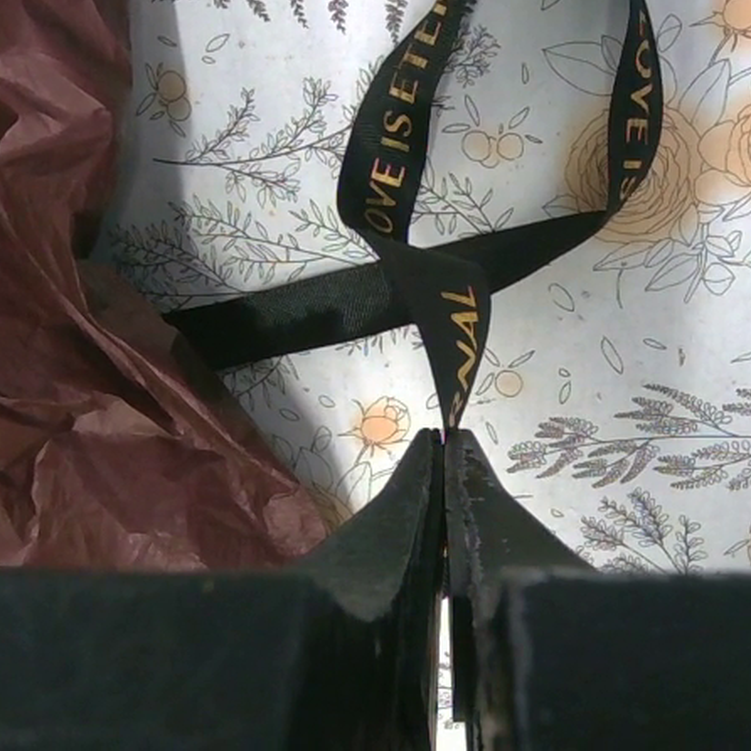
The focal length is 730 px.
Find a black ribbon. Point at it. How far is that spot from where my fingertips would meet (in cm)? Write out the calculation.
Where the fingertips would meet: pixel (445, 445), depth: about 14.9 cm
Black ribbon: pixel (246, 320), depth: about 25.5 cm
Forward = object depth - fingertip depth = 25.5 - 14.9 = 10.6 cm
Right of the fingertips: about -7.0 cm
Down from the fingertips: about -3.0 cm
Distance = sqrt(forward^2 + right^2 + down^2) = sqrt(10.6^2 + (-7.0)^2 + (-3.0)^2) = 13.1 cm
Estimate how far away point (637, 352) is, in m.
0.233
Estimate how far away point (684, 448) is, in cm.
23.7
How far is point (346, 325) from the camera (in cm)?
24.9
